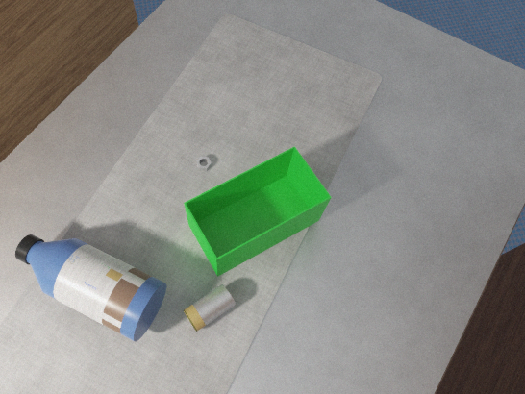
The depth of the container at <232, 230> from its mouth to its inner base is 6.7 cm.
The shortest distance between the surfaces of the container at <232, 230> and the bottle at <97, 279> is 5.4 cm.
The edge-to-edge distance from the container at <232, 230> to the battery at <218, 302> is 1.3 cm.
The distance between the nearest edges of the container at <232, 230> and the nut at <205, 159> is 5.2 cm.
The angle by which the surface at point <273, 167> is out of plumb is 0 deg.
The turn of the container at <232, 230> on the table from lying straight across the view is 31 deg.
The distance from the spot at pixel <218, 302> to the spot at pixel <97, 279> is 12.5 cm.
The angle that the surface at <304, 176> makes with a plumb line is 0 deg.
